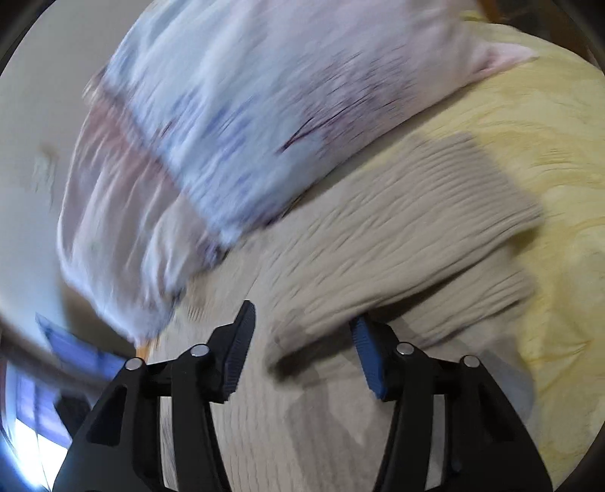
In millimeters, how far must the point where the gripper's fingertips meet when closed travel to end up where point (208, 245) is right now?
246

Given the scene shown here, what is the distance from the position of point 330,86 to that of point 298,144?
0.06 meters

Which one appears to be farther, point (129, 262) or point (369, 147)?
point (129, 262)

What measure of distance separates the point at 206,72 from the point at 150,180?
18.0cm

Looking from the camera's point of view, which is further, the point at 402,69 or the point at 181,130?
the point at 181,130

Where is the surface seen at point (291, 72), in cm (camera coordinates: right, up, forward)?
(-0.9, 14.9, 16.0)

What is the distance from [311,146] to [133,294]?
1.346 feet

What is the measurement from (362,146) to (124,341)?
3.830 feet

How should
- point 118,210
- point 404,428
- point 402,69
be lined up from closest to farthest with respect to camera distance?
point 404,428 → point 402,69 → point 118,210

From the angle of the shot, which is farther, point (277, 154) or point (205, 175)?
point (205, 175)

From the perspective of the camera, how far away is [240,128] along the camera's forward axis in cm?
19.9

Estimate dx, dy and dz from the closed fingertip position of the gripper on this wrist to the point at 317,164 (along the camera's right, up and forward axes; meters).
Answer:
(0.013, 0.114, 0.081)

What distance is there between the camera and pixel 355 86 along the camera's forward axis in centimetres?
16.0

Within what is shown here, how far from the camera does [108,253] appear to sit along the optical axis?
0.30 m

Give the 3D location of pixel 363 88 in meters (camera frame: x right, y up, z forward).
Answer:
(0.052, 0.133, 0.159)

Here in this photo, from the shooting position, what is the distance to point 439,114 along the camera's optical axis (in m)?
0.17

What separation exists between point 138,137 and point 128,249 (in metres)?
0.18

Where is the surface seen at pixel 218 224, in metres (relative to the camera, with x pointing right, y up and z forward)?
(-0.110, 0.029, 0.294)

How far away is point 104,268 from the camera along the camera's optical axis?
1.034ft

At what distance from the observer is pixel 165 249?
0.33 metres

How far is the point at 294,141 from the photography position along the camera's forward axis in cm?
19.9

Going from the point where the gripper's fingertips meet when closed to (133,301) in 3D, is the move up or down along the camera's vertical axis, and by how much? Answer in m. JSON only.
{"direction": "down", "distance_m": 0.073}

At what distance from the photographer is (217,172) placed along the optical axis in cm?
23.8

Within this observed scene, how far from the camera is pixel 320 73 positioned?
0.16m

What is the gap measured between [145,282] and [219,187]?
0.25 m

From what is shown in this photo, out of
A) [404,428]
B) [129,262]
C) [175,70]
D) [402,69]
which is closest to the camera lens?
[404,428]

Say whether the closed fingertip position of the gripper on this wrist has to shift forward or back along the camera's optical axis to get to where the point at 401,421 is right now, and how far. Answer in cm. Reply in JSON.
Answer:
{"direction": "back", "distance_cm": 8.5}
